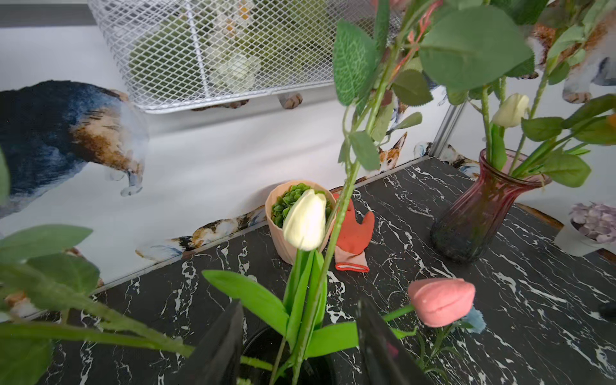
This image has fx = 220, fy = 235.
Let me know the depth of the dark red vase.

41.6 cm

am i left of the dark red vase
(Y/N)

Y

